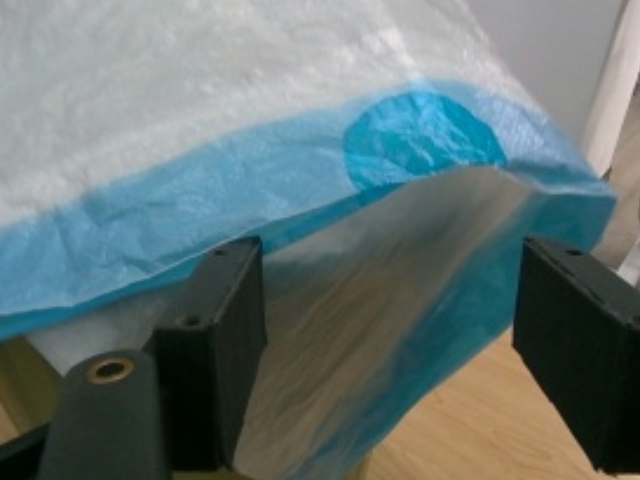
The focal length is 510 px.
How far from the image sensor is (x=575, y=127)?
62.89 inches

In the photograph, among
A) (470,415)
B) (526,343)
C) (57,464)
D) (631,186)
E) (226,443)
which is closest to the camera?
(57,464)

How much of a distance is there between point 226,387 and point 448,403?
29.8cm

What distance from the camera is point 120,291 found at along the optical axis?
0.099 metres

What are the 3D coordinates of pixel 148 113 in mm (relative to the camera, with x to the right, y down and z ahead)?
(-42, -31, 129)

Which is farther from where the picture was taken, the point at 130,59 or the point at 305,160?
the point at 130,59

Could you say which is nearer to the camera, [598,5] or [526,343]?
[526,343]

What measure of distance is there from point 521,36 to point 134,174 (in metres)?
1.734

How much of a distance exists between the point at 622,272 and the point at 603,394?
1749 millimetres

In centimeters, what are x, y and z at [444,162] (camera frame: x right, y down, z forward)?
(2.5, -1.5, 10.0)

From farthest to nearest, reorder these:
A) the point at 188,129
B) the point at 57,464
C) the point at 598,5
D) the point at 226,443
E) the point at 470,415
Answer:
the point at 598,5
the point at 470,415
the point at 188,129
the point at 226,443
the point at 57,464

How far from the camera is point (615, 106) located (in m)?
1.809

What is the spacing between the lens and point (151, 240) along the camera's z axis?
10.3 cm

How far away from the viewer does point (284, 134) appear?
11.6 centimetres

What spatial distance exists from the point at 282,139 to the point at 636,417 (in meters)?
0.085

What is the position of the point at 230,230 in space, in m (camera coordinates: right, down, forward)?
(-0.017, -0.002, 0.102)

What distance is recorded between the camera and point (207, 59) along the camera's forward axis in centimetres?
13.7

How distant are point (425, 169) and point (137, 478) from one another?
0.077 metres

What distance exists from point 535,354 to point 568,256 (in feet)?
0.063

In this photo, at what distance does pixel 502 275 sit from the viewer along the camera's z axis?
127 mm

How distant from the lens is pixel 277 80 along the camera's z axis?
0.130 meters

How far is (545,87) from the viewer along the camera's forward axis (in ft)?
5.253

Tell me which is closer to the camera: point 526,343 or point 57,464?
point 57,464
